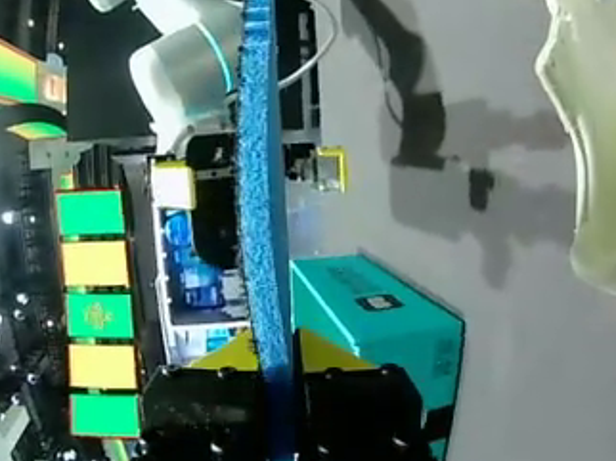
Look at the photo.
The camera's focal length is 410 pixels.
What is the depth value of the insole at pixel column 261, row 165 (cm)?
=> 8.5 cm
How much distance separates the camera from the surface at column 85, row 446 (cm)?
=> 613.0 cm
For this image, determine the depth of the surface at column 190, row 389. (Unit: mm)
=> 88 mm
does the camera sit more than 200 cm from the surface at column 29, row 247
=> Yes
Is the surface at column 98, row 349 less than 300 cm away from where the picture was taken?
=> No
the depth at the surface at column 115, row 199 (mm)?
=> 6573 mm
